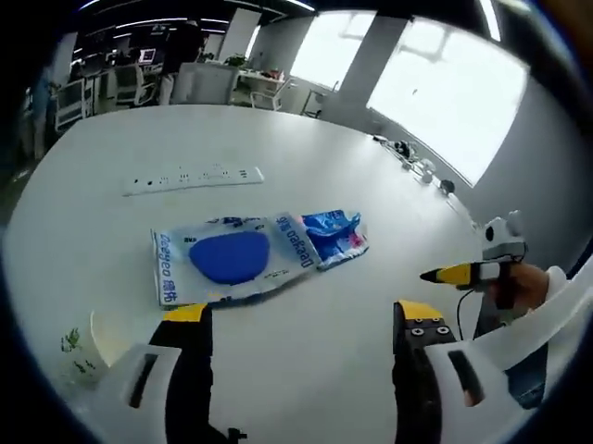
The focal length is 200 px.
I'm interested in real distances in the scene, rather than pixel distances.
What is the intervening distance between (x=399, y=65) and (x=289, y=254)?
9.248 ft

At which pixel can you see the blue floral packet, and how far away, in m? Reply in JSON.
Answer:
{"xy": [332, 237], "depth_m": 0.324}

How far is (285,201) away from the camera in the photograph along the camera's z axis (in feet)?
1.249

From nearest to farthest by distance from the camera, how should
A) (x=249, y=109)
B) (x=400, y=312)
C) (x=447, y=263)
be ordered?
(x=400, y=312) < (x=447, y=263) < (x=249, y=109)

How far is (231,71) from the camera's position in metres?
1.024

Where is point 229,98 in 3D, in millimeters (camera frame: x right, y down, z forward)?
(-542, -895, 1162)

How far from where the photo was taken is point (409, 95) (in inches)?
70.15

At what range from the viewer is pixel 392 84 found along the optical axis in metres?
1.892

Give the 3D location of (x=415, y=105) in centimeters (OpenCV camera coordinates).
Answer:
(134.9, -137.3, 176.5)

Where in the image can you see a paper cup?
(88,347)

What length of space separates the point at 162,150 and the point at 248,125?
34.1cm

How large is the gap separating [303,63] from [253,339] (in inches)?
173.35

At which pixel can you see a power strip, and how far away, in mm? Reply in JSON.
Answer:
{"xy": [193, 178], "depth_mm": 330}

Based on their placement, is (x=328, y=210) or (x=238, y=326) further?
(x=328, y=210)

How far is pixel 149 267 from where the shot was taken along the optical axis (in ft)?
0.611

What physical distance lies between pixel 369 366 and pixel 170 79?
2.771 metres

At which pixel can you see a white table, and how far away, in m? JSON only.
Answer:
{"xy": [306, 139], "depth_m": 0.689}

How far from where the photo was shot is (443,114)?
153.2cm

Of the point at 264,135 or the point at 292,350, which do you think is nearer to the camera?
the point at 292,350

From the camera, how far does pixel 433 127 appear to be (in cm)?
168.0

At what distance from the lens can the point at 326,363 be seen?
18.8 cm
